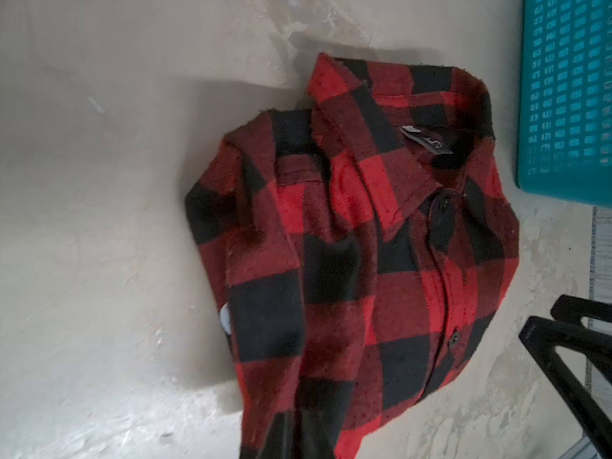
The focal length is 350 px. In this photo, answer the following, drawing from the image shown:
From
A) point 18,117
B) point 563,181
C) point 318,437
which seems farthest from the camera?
point 563,181

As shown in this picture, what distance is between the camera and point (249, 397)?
6.84 inches

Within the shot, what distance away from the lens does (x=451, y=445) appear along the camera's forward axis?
352 millimetres

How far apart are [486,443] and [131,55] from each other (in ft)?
1.550

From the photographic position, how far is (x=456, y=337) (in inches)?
9.11

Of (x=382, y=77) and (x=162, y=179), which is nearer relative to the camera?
(x=162, y=179)

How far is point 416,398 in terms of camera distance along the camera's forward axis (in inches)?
9.03

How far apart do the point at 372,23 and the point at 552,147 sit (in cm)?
22.7

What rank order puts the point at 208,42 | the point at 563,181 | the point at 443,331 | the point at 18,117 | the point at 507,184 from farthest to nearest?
the point at 507,184 → the point at 563,181 → the point at 443,331 → the point at 208,42 → the point at 18,117

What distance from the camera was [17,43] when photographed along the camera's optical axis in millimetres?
156

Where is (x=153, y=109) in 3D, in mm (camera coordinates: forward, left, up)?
(188, 84, 61)

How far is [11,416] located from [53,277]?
6.3 centimetres

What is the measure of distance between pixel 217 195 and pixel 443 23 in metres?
0.273

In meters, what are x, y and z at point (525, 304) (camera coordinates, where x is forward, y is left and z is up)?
(0.428, -0.267, -0.086)

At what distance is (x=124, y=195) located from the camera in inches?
7.17

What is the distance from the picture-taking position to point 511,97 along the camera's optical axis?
15.36 inches

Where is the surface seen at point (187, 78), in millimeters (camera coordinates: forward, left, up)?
(198, 69, 80)

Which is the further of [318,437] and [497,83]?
[497,83]

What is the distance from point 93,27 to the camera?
0.564ft

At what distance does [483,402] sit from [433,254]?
0.248m

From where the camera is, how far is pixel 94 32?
0.564 feet

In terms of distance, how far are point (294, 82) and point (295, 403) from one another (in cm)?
18.8
